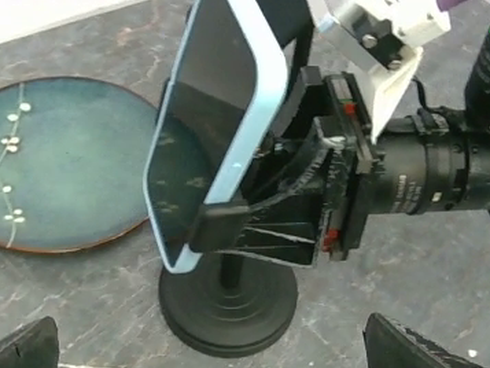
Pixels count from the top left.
<question>With x growing to the right, is centre_x minus the plate seen at (37, 162)'s x greater than zero?
A. no B. yes</question>
<answer>B. yes</answer>
<question>Which way should the plate seen at (37, 162) slide to reach the nearer side edge of the photo, right or left?
A. right B. left</question>
<answer>B. left</answer>
